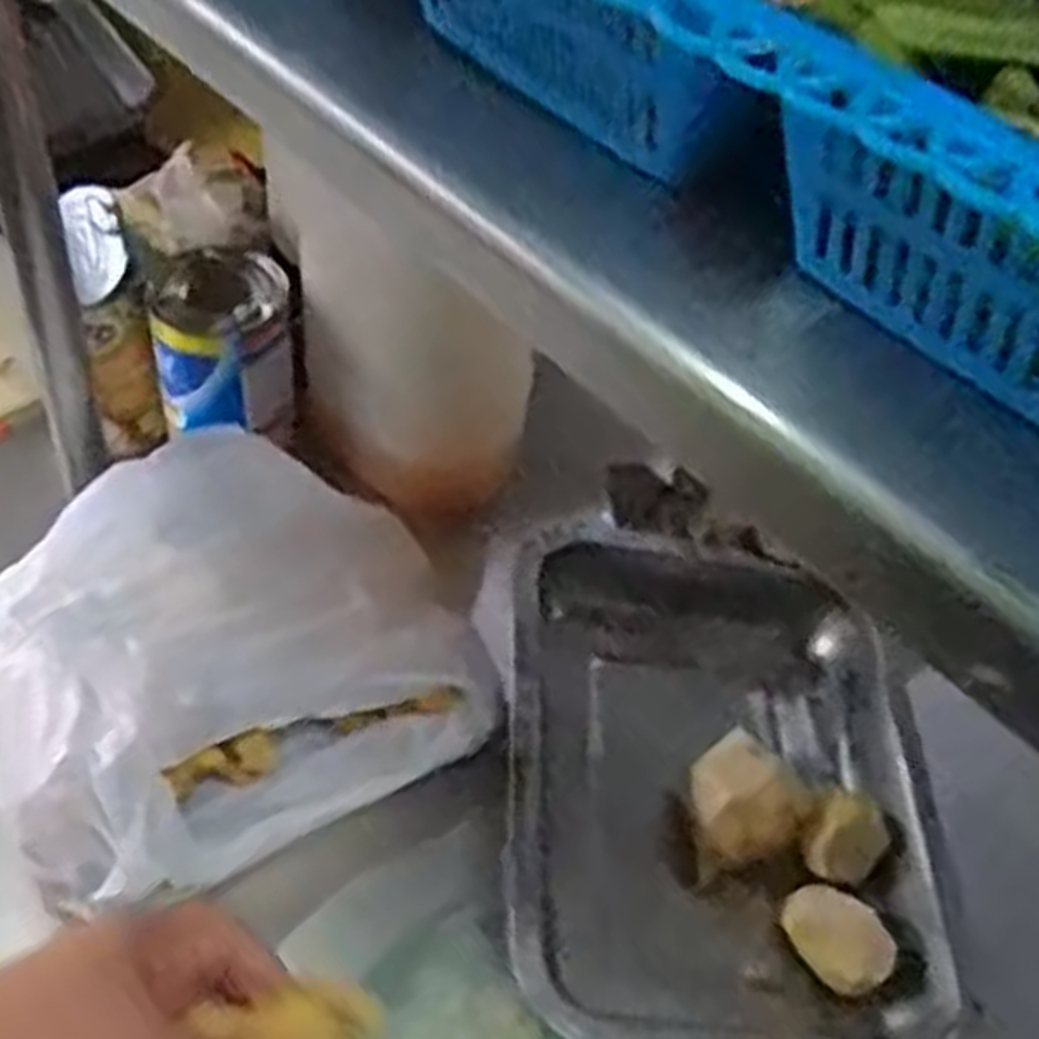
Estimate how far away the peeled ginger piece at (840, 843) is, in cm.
58.9
